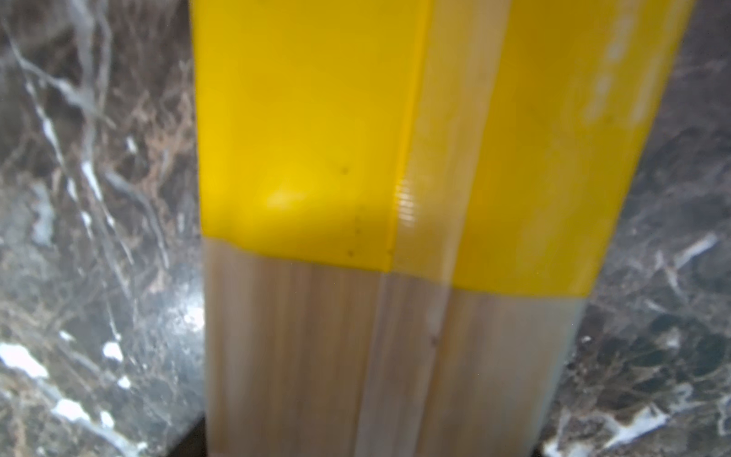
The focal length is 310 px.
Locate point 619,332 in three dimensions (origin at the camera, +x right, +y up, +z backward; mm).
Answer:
(69, -27, -87)

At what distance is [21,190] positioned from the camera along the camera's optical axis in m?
0.070

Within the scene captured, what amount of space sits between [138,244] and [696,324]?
14.9 centimetres

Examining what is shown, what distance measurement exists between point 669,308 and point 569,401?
3.5 cm

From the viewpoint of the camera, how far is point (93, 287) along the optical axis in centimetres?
7.7

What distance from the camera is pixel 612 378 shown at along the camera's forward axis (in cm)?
9.1

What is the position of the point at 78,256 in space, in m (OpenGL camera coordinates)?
(-0.073, -0.007, -0.074)

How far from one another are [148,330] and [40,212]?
1.46 inches

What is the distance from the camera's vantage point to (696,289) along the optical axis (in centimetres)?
8.4

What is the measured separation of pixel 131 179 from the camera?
2.77 inches

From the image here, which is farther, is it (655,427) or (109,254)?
(655,427)

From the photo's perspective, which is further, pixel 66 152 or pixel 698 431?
pixel 698 431

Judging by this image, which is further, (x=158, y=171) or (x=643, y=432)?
(x=643, y=432)

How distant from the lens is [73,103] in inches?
2.58

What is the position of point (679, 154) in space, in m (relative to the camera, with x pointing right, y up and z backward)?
(0.072, 0.016, -0.075)

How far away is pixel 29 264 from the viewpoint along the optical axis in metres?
0.074

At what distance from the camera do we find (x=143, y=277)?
0.251 ft

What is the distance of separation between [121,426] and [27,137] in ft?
0.259

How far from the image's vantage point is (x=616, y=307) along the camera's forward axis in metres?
0.085

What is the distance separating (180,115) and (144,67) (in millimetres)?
11

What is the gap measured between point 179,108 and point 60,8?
0.027 metres
